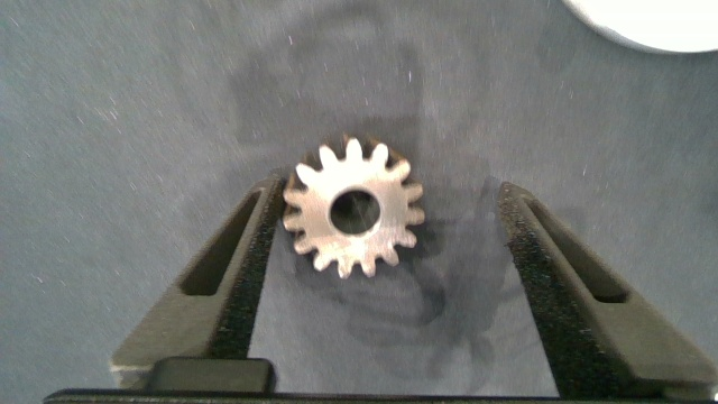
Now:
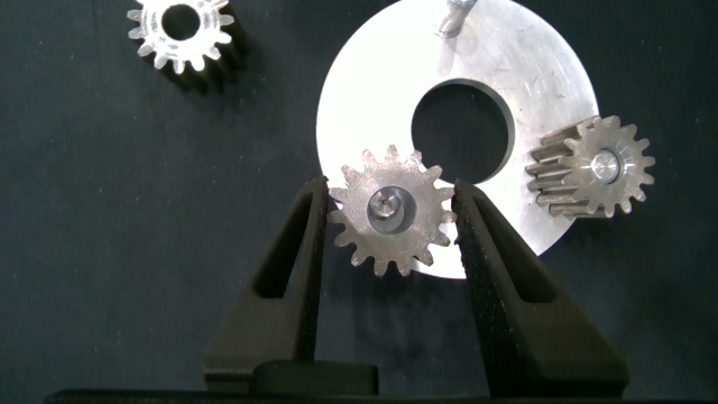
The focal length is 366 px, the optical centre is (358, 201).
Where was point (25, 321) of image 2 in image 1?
out of view
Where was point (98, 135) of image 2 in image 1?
out of view
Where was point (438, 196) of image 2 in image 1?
moved
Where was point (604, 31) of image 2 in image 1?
out of view
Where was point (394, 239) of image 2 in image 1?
moved
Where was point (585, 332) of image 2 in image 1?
on the gripper
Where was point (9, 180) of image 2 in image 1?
out of view
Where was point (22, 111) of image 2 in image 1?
out of view
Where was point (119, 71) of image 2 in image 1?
out of view
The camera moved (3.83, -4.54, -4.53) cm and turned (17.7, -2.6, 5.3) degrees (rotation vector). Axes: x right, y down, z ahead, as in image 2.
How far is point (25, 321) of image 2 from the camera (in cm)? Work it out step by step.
Same point in image 1: out of view, so can't triangulate
Depth by eye ≈ 16.1 cm
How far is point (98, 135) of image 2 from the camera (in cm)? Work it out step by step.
Same point in image 1: out of view, so can't triangulate
Depth by eye ≈ 16.5 cm
